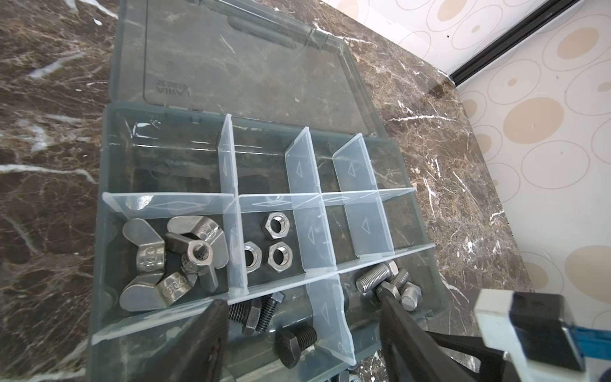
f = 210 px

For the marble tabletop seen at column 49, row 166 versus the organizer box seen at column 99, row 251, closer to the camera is the organizer box.
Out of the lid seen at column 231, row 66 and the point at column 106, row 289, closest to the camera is the point at column 106, row 289.
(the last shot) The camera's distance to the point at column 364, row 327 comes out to 22 cm.
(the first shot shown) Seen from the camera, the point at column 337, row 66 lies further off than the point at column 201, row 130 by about 17 cm.
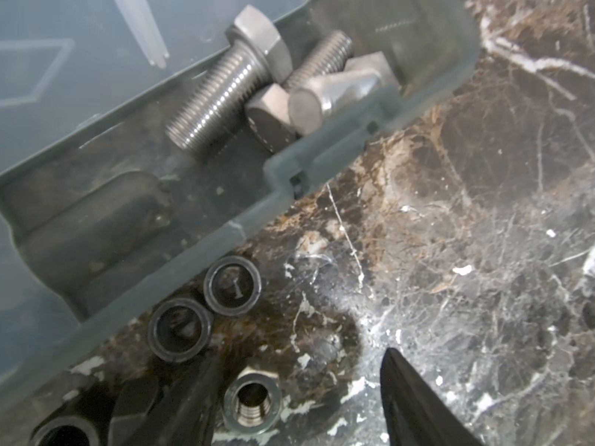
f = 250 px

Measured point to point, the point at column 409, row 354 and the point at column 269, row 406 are 6 cm apart.
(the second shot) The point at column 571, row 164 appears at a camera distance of 14 cm.
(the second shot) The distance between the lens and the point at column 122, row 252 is 9 cm.
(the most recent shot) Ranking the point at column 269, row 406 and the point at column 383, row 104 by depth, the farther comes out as the point at column 269, row 406.
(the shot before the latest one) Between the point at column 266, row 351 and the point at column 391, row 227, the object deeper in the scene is the point at column 391, row 227.
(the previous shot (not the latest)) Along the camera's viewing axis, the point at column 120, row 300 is 13 cm out.
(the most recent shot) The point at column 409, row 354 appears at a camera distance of 11 cm.
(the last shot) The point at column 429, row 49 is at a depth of 8 cm.
